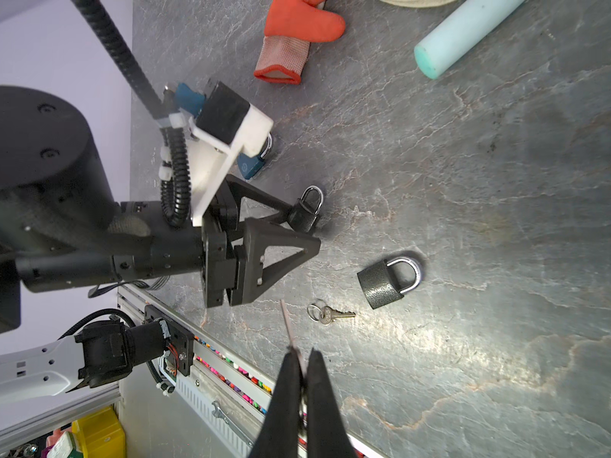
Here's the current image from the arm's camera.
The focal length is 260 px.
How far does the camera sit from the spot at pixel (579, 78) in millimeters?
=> 148
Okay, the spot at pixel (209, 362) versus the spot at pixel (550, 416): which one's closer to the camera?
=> spot at pixel (550, 416)
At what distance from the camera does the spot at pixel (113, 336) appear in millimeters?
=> 402
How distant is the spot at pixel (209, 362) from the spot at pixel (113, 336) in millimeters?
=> 155
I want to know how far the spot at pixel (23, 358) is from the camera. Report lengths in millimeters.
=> 324
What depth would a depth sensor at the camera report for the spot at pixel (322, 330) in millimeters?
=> 269
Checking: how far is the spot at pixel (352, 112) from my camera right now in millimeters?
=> 240
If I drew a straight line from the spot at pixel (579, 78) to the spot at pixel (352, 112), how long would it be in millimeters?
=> 147
